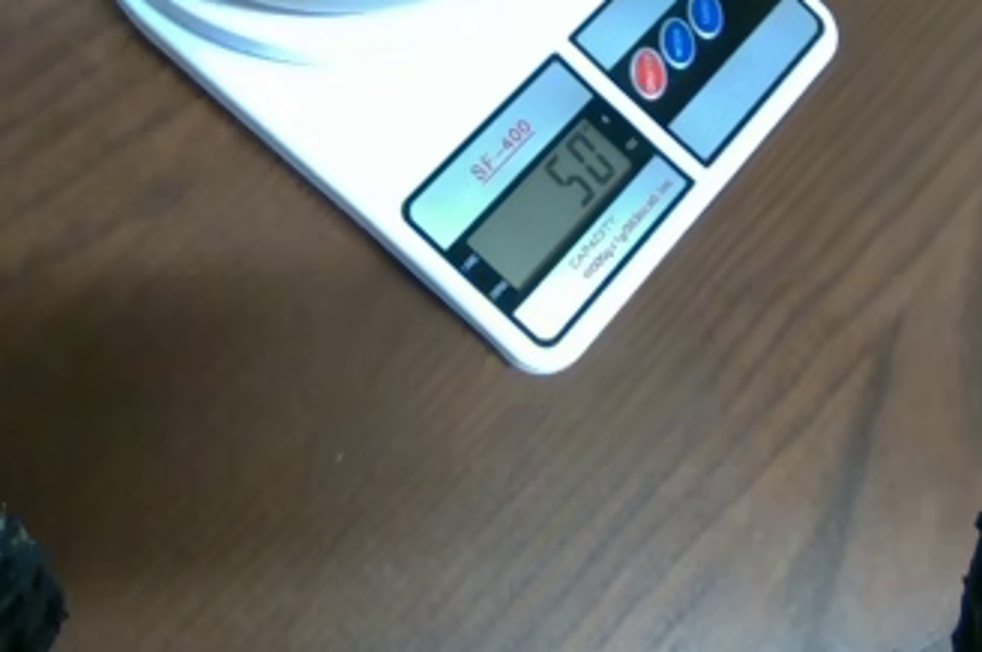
tool tip to the scale @ x=525, y=118 ... 19.0cm
